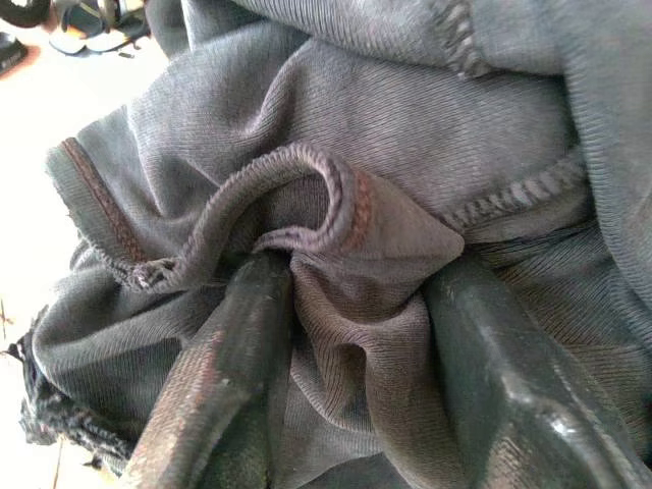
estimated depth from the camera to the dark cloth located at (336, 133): 8.0 centimeters
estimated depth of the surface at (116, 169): 9.9 centimeters
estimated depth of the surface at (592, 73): 6.1 centimeters
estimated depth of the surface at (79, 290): 10.0 centimeters
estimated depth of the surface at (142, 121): 9.1 centimeters
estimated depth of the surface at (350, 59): 7.9 centimeters
